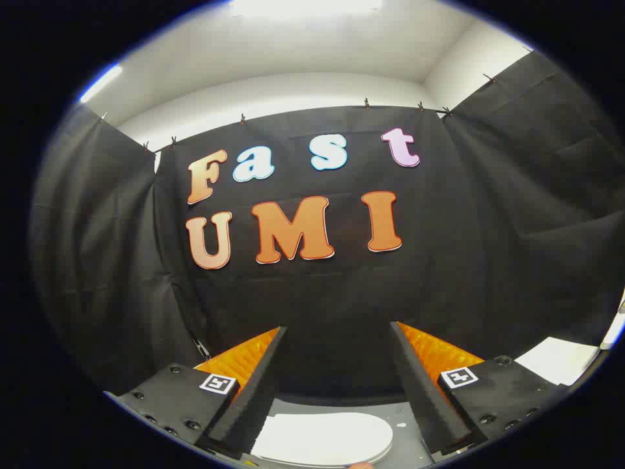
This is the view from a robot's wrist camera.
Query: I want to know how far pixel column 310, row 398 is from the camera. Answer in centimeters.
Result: It's roughly 97.4cm from the lens.
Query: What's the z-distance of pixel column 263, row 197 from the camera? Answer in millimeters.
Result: Pixel column 263, row 197 sits about 1131mm away.
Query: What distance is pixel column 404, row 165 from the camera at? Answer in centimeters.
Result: 113.1cm, roughly.
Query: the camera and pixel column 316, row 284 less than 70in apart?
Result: Yes
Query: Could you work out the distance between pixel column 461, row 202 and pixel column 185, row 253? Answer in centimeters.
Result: Just about 171.7cm.
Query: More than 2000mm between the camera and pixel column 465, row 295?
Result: No
